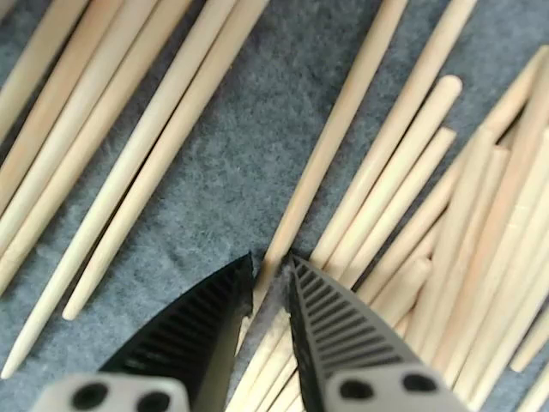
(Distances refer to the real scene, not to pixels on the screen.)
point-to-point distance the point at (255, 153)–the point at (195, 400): 2.4 inches
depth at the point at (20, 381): 6.0 inches
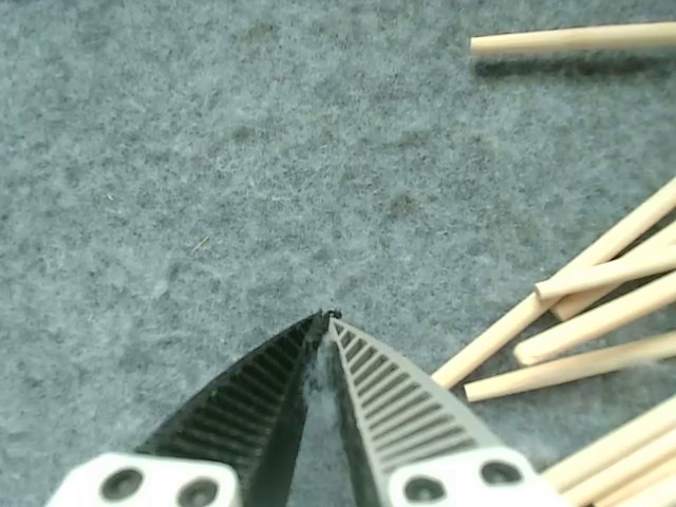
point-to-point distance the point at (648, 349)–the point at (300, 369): 3.4 inches
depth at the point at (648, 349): 4.6 inches
